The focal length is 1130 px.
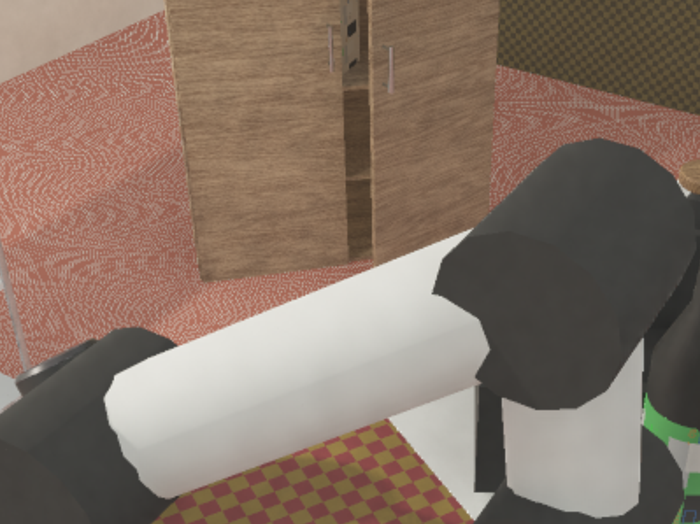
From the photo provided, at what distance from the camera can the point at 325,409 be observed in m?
0.620

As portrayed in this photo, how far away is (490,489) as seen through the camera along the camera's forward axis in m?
0.979

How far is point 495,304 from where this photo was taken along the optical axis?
574 millimetres

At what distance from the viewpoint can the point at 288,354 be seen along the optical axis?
620mm

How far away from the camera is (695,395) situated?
80.4 centimetres

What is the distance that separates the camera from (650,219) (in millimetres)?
581

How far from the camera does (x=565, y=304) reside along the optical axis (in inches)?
21.60

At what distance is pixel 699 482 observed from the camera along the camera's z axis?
0.850 meters

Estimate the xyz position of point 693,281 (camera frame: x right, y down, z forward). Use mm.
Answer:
(353, 19, 1131)

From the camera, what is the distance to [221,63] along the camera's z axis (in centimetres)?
263.4
